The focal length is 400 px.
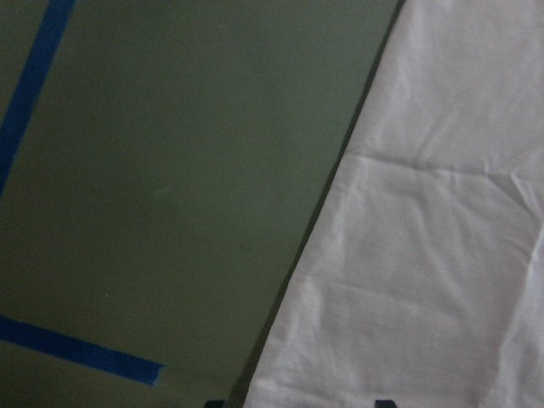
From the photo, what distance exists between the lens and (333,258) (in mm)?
179

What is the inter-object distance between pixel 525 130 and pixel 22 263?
236 mm

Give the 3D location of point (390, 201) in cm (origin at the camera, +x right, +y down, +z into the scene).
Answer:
(5.4, -0.2, 18.2)

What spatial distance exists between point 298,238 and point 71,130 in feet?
0.356

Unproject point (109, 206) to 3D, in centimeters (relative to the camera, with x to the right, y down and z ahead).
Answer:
(-7.0, 0.0, 16.9)

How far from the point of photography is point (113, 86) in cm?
17.0

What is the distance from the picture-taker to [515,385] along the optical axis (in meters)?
0.187

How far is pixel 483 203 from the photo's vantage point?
0.612ft

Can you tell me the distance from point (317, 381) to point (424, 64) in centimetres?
15.4

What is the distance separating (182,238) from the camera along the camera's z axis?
0.172 meters

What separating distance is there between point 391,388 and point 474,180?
10.4 centimetres

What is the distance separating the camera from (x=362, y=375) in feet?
0.592

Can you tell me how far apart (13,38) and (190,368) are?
0.527ft

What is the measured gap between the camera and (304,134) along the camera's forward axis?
0.586 feet

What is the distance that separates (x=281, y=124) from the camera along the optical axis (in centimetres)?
17.7

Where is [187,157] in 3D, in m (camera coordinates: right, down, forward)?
(-0.037, -0.021, 0.173)

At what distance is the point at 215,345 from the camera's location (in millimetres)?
173

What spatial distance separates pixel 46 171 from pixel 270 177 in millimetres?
95

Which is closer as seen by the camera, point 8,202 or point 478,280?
point 8,202
